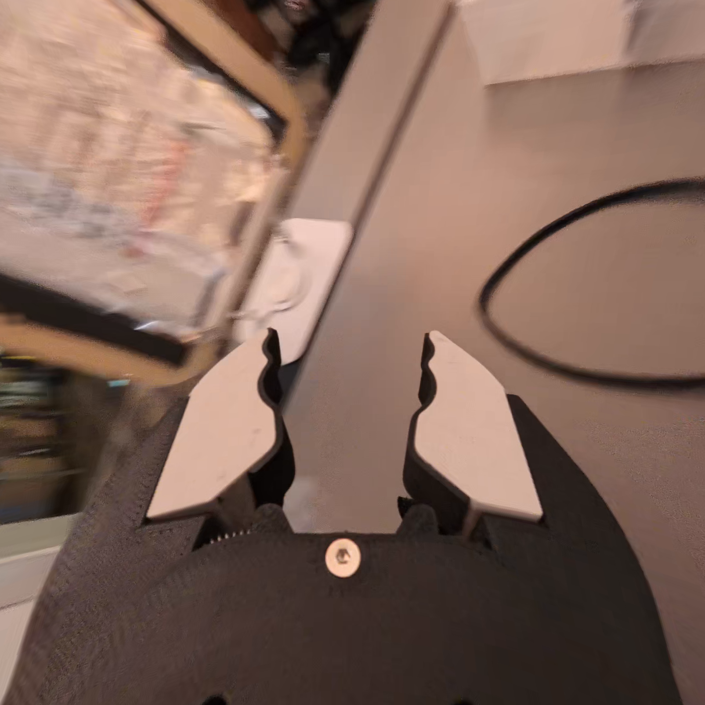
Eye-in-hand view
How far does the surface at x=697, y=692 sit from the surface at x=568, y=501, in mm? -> around 253mm
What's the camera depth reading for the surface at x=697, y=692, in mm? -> around 172mm
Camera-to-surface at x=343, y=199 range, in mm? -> around 445mm
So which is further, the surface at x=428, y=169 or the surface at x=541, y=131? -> the surface at x=428, y=169
